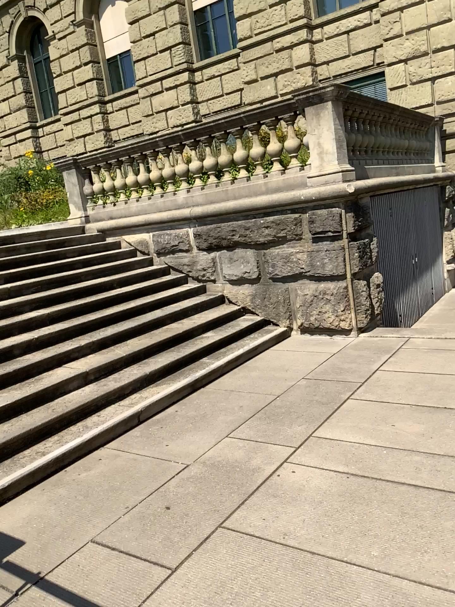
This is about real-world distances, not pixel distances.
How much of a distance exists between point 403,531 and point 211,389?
2.67 meters

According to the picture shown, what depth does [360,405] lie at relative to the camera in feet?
13.2

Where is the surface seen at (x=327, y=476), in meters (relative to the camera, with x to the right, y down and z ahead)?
(0.60, 1.07, 3.01)

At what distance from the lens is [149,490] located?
10.2 feet

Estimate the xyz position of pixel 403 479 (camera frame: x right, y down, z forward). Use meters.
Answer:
(1.01, 1.04, 2.88)

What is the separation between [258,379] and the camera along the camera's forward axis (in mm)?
4977

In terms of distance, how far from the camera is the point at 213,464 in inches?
132

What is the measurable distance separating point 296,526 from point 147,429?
1.78 meters

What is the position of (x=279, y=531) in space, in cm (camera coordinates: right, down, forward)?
(27, 118, 255)

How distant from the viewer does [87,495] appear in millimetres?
3162

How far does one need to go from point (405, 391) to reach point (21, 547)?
3.05 metres

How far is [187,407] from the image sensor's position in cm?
449

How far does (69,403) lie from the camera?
4.28 m

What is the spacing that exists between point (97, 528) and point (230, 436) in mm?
1238

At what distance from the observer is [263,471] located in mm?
3170

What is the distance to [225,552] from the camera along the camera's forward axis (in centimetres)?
244
